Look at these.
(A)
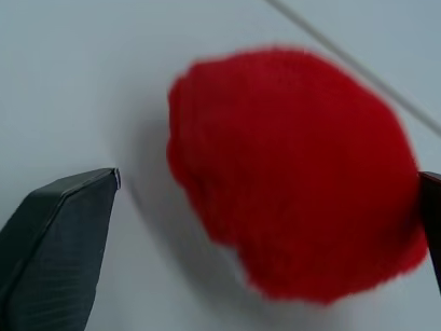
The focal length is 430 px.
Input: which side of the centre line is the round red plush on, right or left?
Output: Right.
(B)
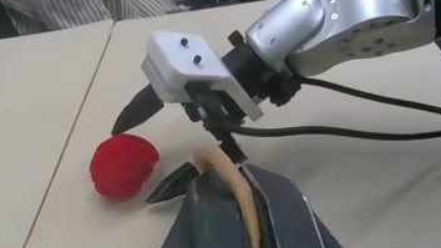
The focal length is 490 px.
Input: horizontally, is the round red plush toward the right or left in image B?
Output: Left.
